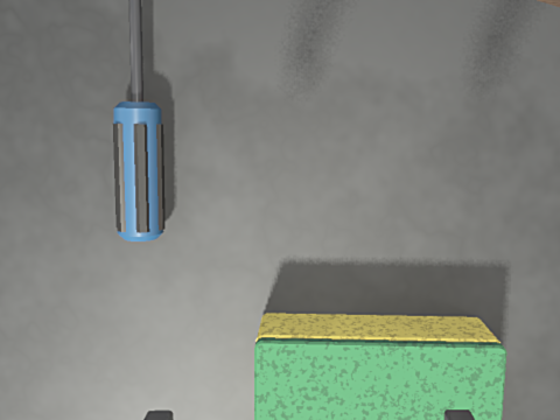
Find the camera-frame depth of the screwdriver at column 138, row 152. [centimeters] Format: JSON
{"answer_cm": 25.7}
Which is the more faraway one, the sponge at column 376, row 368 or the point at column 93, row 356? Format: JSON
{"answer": "point at column 93, row 356"}
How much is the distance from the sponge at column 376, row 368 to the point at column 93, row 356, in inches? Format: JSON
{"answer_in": 5.9}
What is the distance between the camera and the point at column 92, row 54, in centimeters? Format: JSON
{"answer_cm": 27.4}
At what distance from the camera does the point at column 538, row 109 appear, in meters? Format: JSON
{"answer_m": 0.267}
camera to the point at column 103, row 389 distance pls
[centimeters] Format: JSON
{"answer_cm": 30.2}
